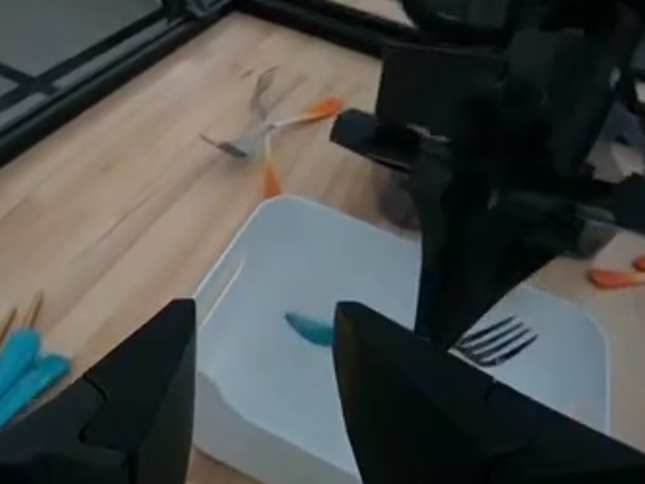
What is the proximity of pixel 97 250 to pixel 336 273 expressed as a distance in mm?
160

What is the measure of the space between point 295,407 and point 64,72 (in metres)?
2.04

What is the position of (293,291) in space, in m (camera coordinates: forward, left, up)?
(0.420, 0.021, -0.033)

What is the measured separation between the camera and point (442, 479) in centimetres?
7.2

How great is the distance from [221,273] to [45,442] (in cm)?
28.3

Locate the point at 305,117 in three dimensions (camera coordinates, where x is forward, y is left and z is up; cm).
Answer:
(59.2, 1.8, 11.8)

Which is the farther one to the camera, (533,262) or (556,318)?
(556,318)

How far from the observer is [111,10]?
97.70 inches

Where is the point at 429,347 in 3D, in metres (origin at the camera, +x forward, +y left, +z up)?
(0.090, -0.014, -0.014)

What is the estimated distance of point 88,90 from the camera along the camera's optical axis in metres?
0.52

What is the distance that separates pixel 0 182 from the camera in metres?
0.43

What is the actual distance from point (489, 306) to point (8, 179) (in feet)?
1.13

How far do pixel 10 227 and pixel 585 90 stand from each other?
34.9cm

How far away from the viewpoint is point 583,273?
1.690ft

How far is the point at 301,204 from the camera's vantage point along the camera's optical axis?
37.5cm

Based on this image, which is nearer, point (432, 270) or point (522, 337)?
point (432, 270)

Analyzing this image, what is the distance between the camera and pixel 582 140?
27.8cm

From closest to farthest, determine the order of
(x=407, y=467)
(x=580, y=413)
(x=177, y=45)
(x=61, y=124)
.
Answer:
1. (x=407, y=467)
2. (x=580, y=413)
3. (x=61, y=124)
4. (x=177, y=45)

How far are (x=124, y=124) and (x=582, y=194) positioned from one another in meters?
0.38

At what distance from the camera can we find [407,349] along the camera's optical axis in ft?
0.29

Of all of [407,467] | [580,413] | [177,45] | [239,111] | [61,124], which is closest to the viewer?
[407,467]

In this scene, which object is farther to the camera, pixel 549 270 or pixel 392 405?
pixel 549 270

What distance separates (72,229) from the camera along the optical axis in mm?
417
